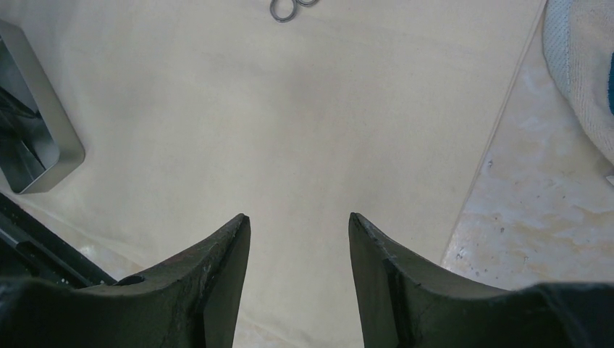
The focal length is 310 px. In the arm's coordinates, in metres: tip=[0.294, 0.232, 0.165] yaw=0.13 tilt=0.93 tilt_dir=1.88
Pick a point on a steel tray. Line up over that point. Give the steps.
Steel tray: pixel (43, 156)
Where the gripper would land: (338, 204)
Error right in the picture ~ -0.358 m
Error up in the picture ~ 0.053 m
Picture right, in the arm's axes = (cos(yaw), sin(yaw)) = (cos(0.13), sin(0.13)) = (0.992, 0.130)
Picture up, in the arm's axes = (-sin(yaw), cos(yaw)) = (-0.130, 0.992)
Move = error right * picture right + error up * picture up = -0.358 * (0.992, 0.130) + 0.053 * (-0.130, 0.992) = (-0.362, 0.006) m
Target = tip + move = (0.294, 0.232) + (-0.362, 0.006) = (-0.068, 0.238) m
Length of the move = sqrt((-0.362)**2 + 0.006**2) = 0.362 m
Already lined up (within 0.02 m)? 0.362 >= 0.02, so no
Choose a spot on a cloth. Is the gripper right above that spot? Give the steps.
Cloth: pixel (289, 130)
Where the gripper would land: (338, 204)
Error right in the picture ~ -0.047 m
Error up in the picture ~ 0.071 m
Picture right, in the arm's axes = (cos(yaw), sin(yaw)) = (cos(0.13), sin(0.13)) = (0.992, 0.130)
Picture up, in the arm's axes = (-sin(yaw), cos(yaw)) = (-0.130, 0.992)
Move = error right * picture right + error up * picture up = -0.047 * (0.992, 0.130) + 0.071 * (-0.130, 0.992) = (-0.056, 0.064) m
Target = tip + move = (0.294, 0.232) + (-0.056, 0.064) = (0.238, 0.296) m
Length of the move = sqrt((-0.056)**2 + 0.064**2) = 0.085 m
Lined up (within 0.02 m)? 0.085 >= 0.02, so no
